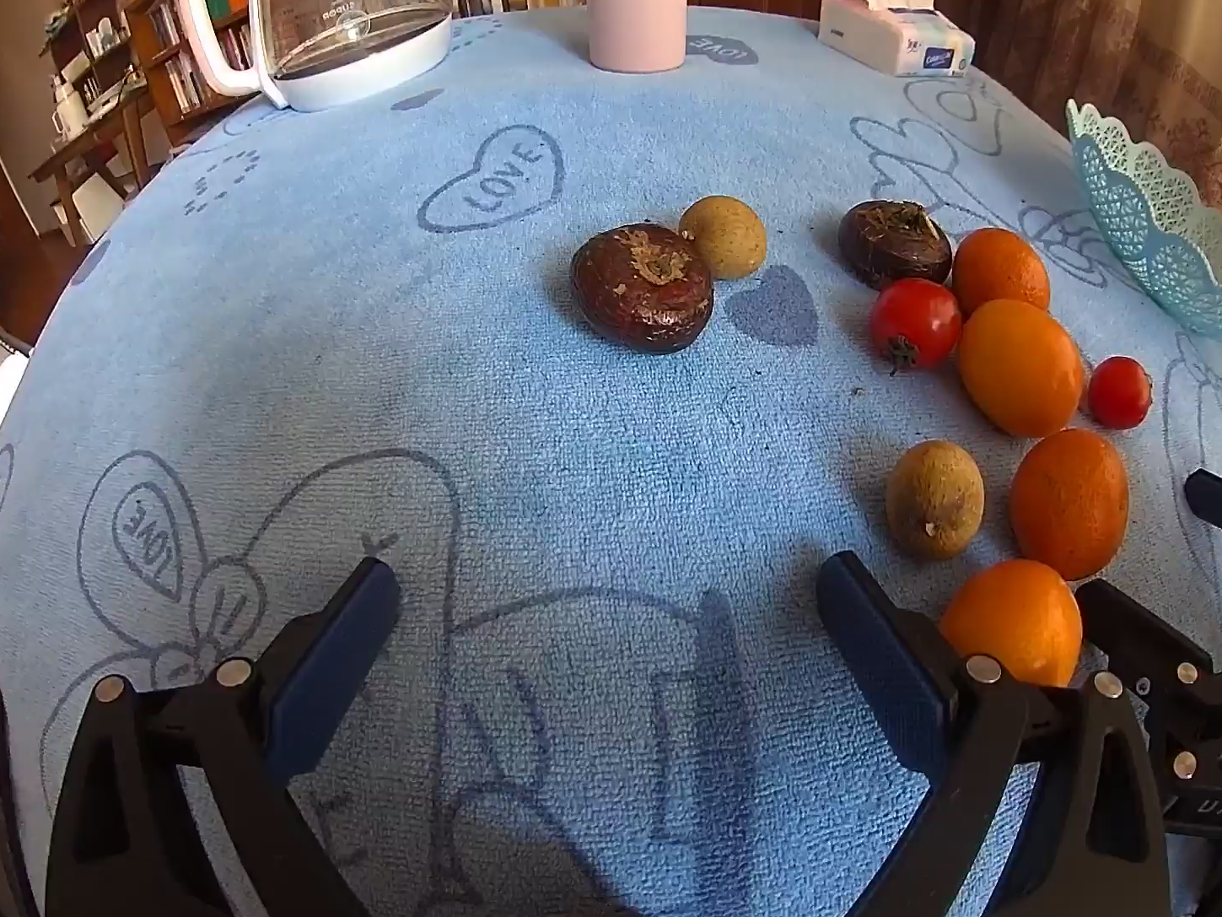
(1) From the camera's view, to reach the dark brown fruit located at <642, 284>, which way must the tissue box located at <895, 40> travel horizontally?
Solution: left
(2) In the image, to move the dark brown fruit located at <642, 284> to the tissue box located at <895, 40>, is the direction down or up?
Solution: up
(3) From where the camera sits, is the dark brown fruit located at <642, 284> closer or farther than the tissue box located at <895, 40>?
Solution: closer
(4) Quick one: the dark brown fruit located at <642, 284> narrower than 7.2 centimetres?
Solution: yes
